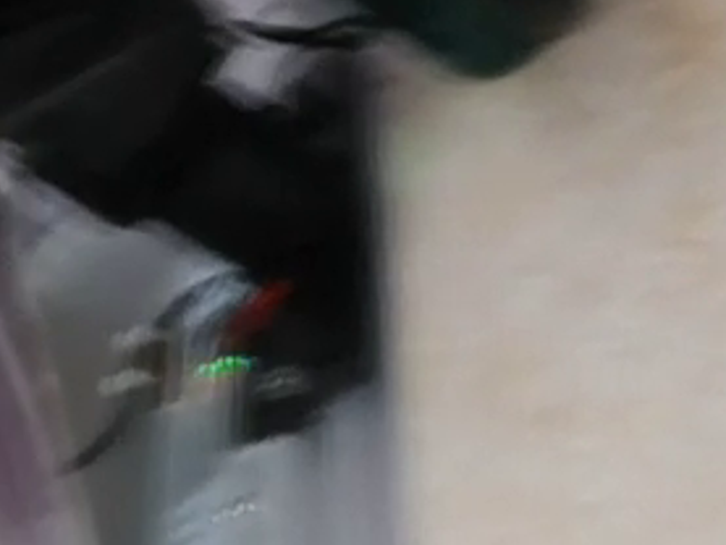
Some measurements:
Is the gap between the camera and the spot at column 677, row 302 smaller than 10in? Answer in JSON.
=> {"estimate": false}
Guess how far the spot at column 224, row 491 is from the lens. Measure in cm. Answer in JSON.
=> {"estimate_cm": 49.3}
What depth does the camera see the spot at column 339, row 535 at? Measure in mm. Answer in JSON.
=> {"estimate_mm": 425}
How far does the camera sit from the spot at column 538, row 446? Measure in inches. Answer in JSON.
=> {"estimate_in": 14.7}
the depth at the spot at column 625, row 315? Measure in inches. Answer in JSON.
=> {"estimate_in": 14.7}
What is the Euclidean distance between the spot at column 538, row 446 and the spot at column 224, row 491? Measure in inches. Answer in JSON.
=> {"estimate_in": 6.3}
